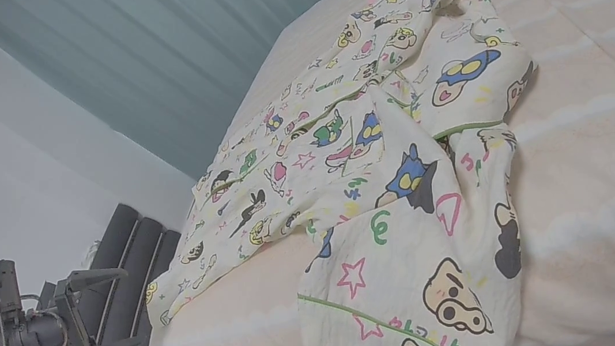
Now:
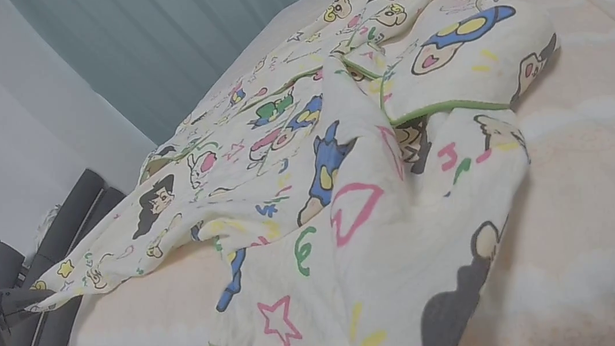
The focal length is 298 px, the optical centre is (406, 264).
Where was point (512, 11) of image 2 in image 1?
[499, 54]
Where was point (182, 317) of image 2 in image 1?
[281, 302]
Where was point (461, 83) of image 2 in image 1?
[469, 111]
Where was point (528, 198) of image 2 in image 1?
[521, 185]
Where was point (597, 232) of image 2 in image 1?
[565, 201]
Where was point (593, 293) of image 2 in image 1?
[566, 239]
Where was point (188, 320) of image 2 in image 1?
[288, 303]
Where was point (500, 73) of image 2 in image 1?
[494, 101]
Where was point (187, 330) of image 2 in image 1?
[287, 310]
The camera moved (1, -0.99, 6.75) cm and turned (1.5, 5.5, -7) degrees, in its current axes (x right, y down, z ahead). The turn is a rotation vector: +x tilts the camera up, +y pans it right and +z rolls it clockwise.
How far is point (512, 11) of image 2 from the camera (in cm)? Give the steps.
Same point in image 1: (499, 54)
Lens distortion: too large to triangulate
Depth ≈ 10.7 cm
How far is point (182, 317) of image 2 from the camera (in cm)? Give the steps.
Same point in image 1: (281, 302)
Lens distortion: too large to triangulate
Depth ≈ 15.8 cm
